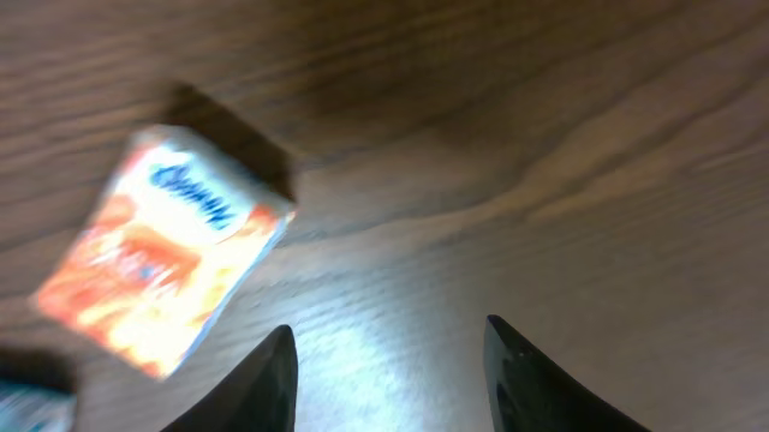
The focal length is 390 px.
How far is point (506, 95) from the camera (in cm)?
15.8
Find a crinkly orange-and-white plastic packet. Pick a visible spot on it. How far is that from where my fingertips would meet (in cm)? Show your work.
Where the fingertips would meet: pixel (380, 357), depth ~ 9.5 cm
Crinkly orange-and-white plastic packet: pixel (188, 222), depth ~ 12.7 cm
Forward = object depth - fingertip depth = 12.7 - 9.5 = 3.2 cm
Right of the fingertips ~ -6.3 cm
Down from the fingertips ~ -3.2 cm
Distance = sqrt(forward**2 + right**2 + down**2) = sqrt(3.2**2 + (-6.3)**2 + (-3.2)**2) = 7.8 cm
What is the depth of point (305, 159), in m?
0.158
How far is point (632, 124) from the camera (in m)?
0.164
